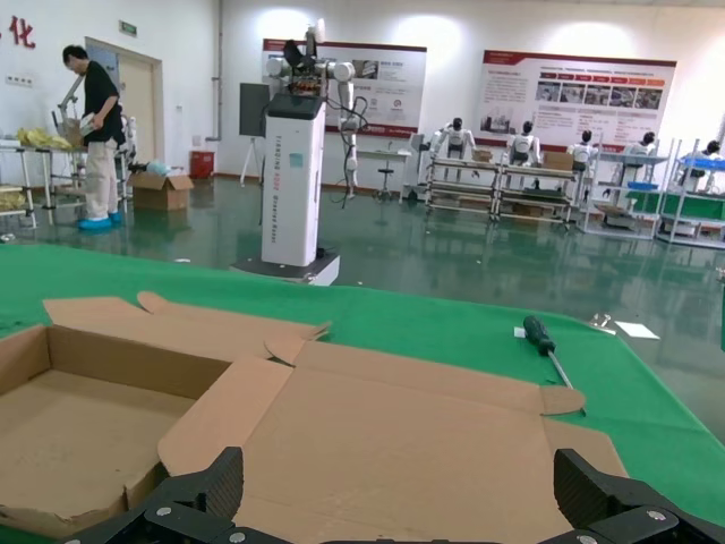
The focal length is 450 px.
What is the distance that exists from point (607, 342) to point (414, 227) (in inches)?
176.94

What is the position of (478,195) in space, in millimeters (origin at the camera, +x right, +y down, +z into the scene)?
(1542, -1074, 6024)

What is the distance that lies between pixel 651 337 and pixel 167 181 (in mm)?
4915

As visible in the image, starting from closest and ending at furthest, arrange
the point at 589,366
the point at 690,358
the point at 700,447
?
the point at 700,447 < the point at 589,366 < the point at 690,358

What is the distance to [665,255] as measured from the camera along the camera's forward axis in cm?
481.1

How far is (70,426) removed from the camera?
399 millimetres

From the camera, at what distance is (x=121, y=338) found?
472 mm

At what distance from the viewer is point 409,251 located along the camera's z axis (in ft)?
13.848

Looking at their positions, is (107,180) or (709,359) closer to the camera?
(709,359)

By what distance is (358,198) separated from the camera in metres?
6.457

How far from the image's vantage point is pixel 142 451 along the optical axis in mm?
379

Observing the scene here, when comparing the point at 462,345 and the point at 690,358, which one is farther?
the point at 690,358

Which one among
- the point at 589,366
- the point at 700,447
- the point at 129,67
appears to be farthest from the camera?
the point at 129,67

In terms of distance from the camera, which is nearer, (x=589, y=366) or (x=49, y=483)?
(x=49, y=483)

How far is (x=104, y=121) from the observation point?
12.967ft

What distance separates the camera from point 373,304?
775 mm

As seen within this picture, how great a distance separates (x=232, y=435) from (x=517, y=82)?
6642 mm

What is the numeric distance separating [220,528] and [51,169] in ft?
18.442

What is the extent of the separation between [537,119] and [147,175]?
5.051 metres

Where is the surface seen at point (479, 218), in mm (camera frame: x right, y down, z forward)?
(1508, -743, 5839)

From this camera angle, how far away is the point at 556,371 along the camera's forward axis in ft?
1.935

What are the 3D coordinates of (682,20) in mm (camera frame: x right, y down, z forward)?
(3967, -3170, 5488)

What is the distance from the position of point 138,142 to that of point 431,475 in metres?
6.648
